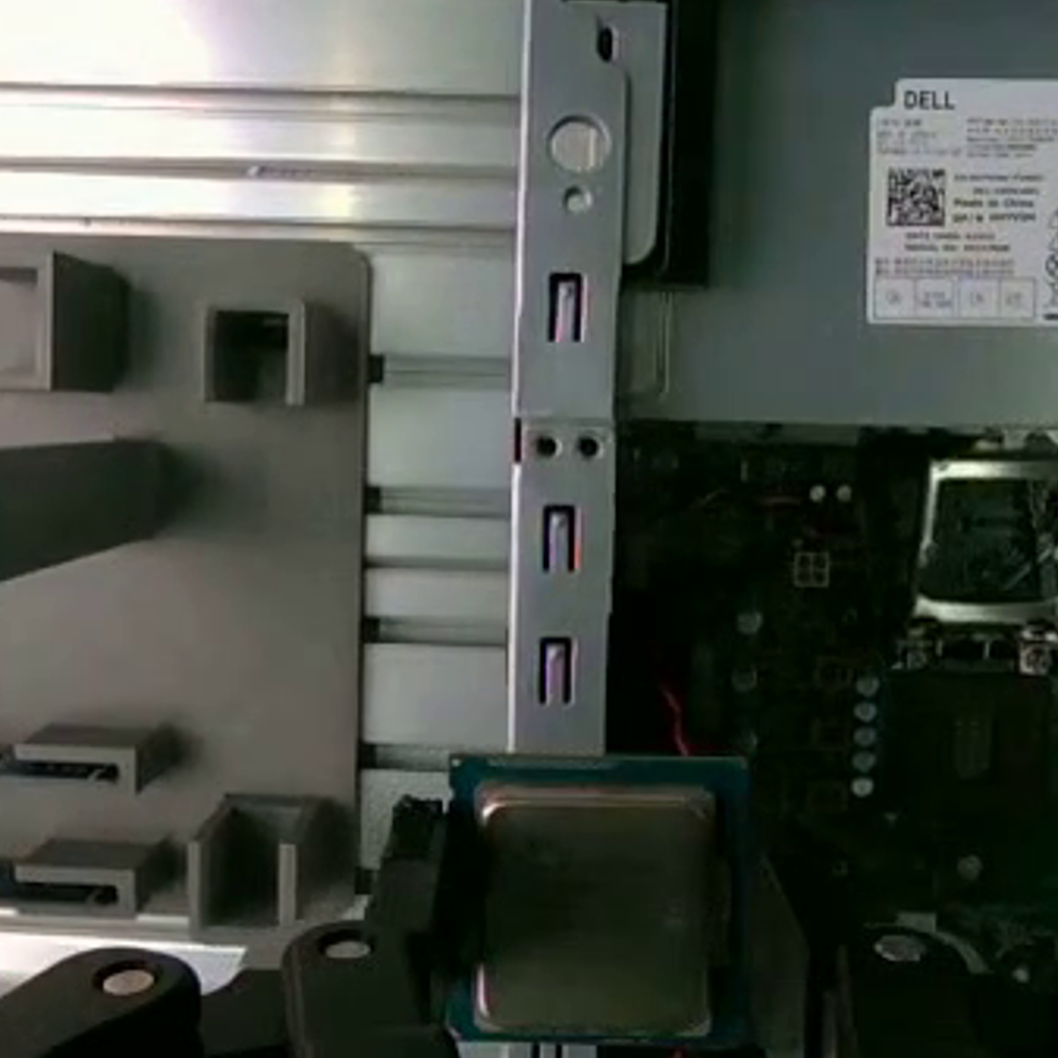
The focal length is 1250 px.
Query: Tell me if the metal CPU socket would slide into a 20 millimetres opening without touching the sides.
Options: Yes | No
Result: No
